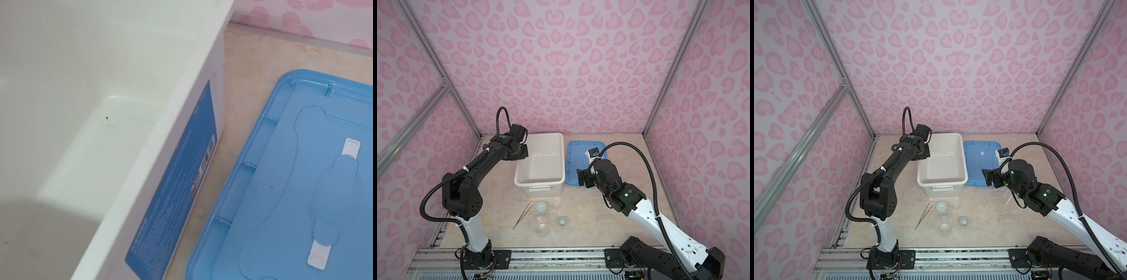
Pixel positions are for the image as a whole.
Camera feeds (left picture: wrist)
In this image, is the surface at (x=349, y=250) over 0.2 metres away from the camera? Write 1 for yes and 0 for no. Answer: 1
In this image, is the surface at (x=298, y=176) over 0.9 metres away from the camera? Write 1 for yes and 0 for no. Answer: 0
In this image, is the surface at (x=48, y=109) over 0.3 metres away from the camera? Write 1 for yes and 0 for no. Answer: 1
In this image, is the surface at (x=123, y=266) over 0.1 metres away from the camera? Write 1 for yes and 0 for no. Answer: 1
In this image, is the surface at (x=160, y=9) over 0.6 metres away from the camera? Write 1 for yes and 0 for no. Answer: 0
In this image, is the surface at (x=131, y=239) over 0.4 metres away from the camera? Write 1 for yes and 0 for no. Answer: 0
